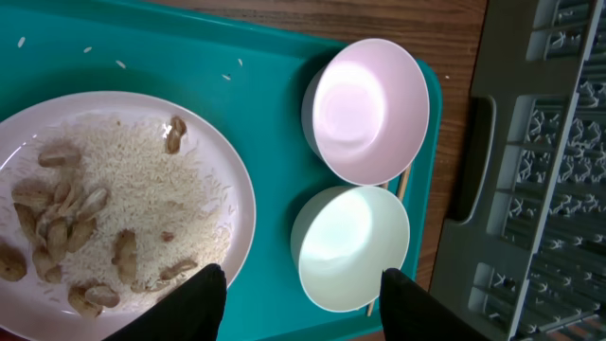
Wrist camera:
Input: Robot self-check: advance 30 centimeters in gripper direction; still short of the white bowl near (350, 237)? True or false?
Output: false
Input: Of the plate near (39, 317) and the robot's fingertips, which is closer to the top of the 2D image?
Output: the robot's fingertips
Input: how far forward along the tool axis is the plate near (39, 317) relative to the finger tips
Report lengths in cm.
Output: 7.1 centimeters
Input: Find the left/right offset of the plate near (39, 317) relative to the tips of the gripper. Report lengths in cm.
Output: left: 17.9 centimeters
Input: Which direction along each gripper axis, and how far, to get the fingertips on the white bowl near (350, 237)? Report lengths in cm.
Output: right: 5.0 centimeters, down: 13.3 centimeters, forward: 19.1 centimeters
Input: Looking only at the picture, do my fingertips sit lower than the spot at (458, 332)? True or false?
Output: false
